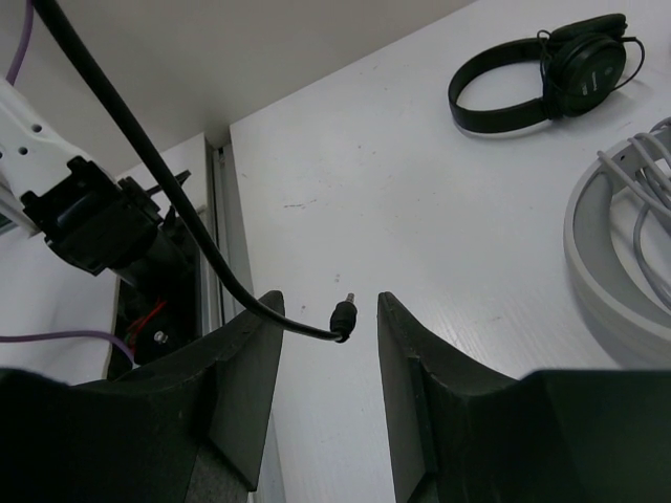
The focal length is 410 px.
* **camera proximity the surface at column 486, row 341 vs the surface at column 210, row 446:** the surface at column 210, row 446
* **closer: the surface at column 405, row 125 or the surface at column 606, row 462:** the surface at column 606, row 462
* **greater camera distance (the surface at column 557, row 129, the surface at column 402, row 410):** the surface at column 557, row 129
